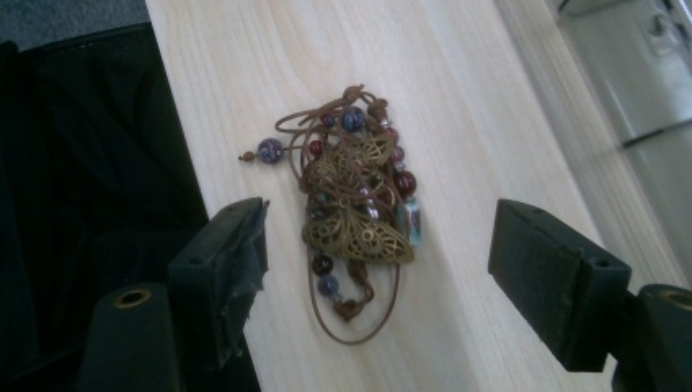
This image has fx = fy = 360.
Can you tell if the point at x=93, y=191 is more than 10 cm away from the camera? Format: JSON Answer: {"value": true}
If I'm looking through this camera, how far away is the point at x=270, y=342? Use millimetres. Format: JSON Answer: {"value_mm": 128}
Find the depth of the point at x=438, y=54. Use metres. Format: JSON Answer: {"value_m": 0.146}
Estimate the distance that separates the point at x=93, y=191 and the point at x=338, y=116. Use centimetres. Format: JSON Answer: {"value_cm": 19.1}
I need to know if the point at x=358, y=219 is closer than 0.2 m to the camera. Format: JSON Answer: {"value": true}
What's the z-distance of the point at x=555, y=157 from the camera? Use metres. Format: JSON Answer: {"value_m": 0.139}
